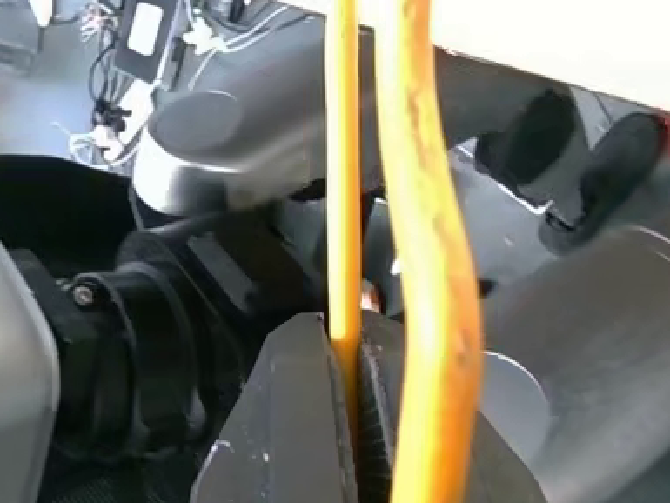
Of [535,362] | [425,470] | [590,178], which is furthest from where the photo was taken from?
[590,178]

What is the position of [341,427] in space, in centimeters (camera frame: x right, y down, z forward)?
(0.1, 1.7, 6.8)

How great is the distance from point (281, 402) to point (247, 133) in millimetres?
352

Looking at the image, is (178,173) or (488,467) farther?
(178,173)

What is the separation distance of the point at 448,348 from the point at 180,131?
37.5 cm

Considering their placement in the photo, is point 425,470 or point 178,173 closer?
point 425,470

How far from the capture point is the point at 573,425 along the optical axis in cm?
28.1

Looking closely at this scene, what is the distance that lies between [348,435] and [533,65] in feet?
0.429

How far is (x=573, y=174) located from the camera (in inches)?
32.52

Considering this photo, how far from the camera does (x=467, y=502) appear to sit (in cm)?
6.4

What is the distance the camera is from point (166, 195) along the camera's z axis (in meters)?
0.401

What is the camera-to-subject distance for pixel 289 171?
42.2cm

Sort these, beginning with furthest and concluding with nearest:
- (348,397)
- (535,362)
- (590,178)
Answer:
1. (590,178)
2. (535,362)
3. (348,397)

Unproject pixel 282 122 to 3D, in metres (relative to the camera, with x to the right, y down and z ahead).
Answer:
(-0.032, -0.078, 0.419)

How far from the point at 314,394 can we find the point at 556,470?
23.4 cm

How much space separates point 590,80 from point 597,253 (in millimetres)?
212

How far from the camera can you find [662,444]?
0.306m

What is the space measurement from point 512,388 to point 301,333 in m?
0.223

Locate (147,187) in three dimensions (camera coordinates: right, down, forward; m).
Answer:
(-0.114, -0.039, 0.408)

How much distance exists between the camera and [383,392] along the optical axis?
2.82 inches

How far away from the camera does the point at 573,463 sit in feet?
0.913

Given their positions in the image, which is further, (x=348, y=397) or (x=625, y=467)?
(x=625, y=467)

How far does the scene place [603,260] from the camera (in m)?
0.353
